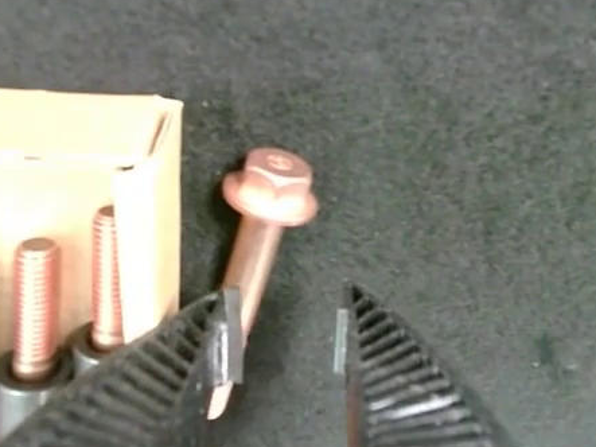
1. farther from camera: the bolt located at (252,249) than the spot at (156,353)? (Y/N)
Y
2. Tell me the distance between the camera and the spot at (404,263). Roughly is fine.
0.16 meters
3. am i right that the spot at (540,72) is further from camera than the spot at (74,131)
(Y/N)
Y
4. Depth estimate for the spot at (306,119), please. Roughly is fine.
0.14 meters
5. At what distance from the camera does the spot at (499,115) appear? Roughly is fine.
0.14 meters
6. Depth to the spot at (402,128), please. Roughly is fine.
0.14 meters
